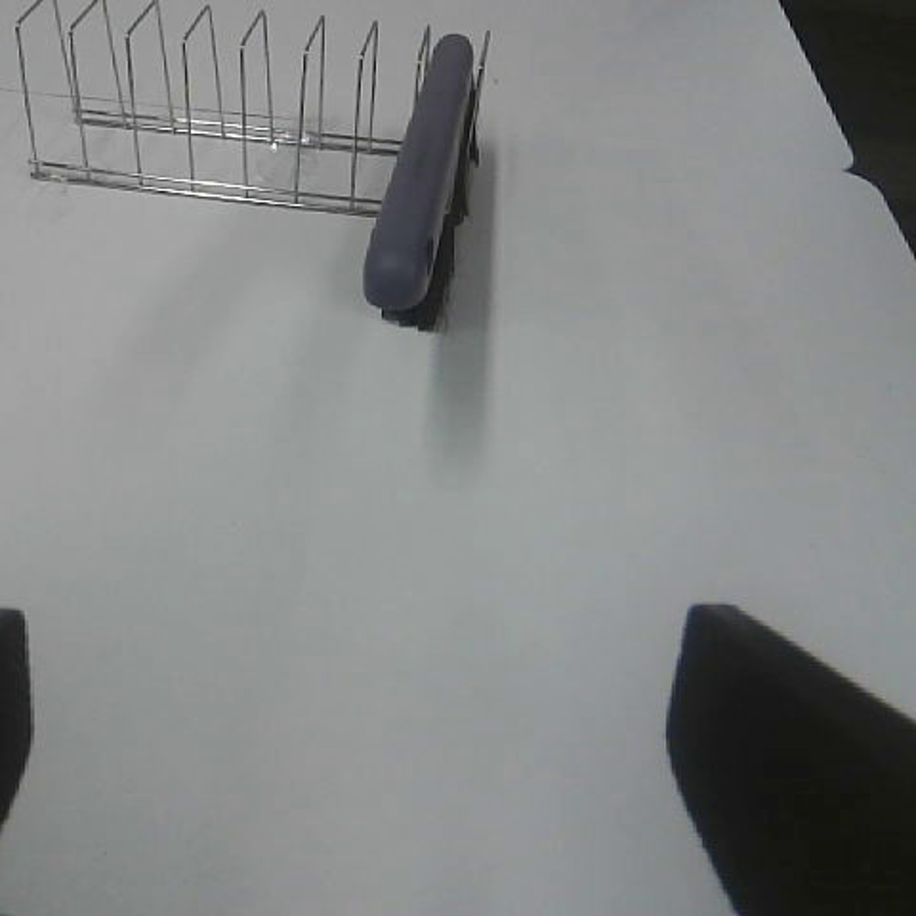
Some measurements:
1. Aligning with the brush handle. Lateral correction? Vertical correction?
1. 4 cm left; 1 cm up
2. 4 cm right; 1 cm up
2
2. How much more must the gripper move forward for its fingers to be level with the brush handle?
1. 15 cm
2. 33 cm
2
